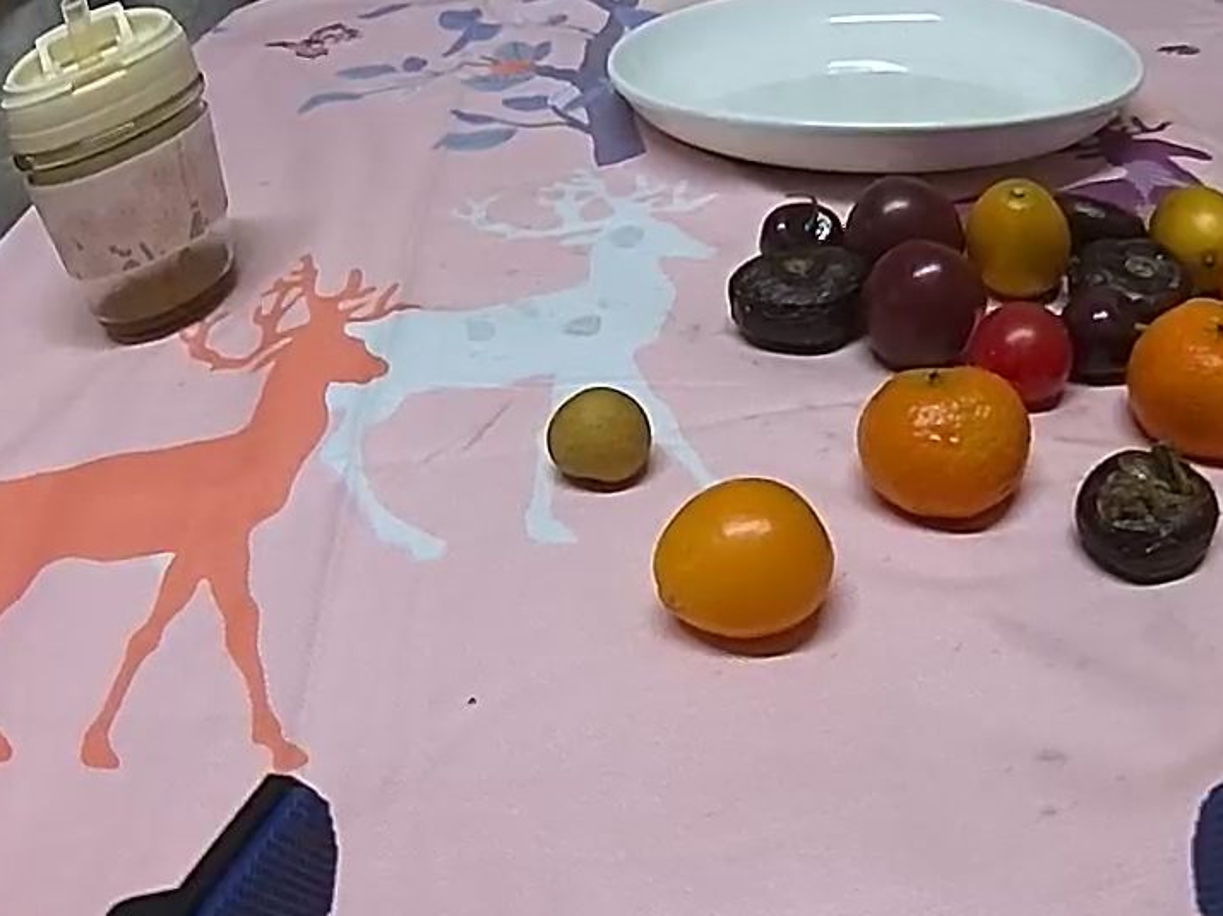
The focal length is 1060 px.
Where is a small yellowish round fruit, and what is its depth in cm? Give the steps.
Location: (600, 439)
Endpoints: (547, 437), (651, 437)
Apparent span = 651 - 547 = 104 px
Real span: about 2.8 cm
Depth = focal length * real span / apparent span = 1060 * 2.8 / 104 = 28.5 cm
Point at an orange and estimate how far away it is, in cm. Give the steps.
Location: (951, 430)
Endpoints: (859, 442), (1030, 442)
Apparent span = 1030 - 859 = 171 px
Real span: about 4.3 cm
Depth = focal length * real span / apparent span = 1060 * 4.3 / 171 = 26.7 cm
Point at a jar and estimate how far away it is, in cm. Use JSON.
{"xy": [105, 98], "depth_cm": 30.5}
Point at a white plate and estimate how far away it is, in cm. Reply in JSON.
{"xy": [799, 76], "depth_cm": 52.1}
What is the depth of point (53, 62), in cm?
31.5
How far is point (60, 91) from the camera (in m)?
0.296
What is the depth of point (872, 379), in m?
0.318
